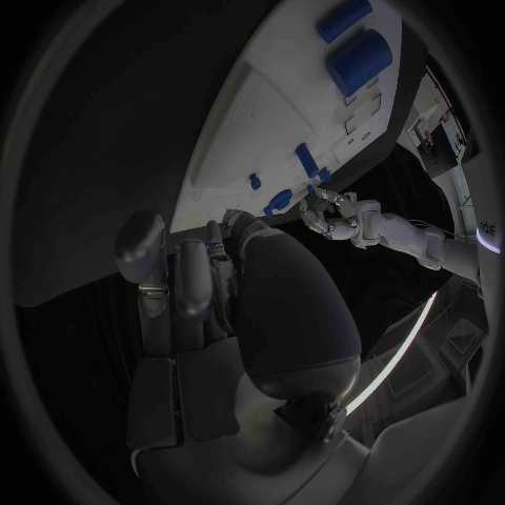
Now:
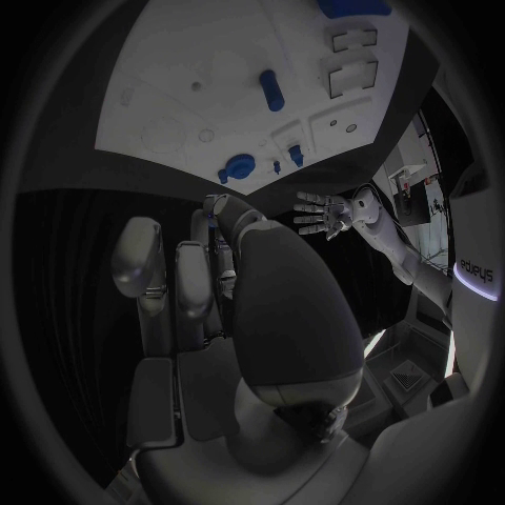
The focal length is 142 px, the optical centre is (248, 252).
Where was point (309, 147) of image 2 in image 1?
[333, 162]
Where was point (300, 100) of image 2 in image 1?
[323, 141]
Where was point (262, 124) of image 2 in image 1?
[296, 169]
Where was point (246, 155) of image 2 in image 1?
[285, 190]
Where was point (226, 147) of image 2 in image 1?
[270, 193]
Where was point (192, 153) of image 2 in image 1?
[244, 206]
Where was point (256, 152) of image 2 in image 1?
[292, 185]
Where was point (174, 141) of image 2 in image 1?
[231, 205]
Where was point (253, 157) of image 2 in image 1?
[290, 189]
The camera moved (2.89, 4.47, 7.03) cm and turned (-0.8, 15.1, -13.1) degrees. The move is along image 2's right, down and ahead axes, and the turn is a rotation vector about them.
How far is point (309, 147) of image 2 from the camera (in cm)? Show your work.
In image 1: (333, 162)
Lens distortion: too large to triangulate
Estimated depth ≈ 25.6 cm
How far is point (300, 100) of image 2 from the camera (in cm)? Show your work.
In image 1: (323, 141)
Lens distortion: too large to triangulate
Estimated depth ≈ 14.6 cm
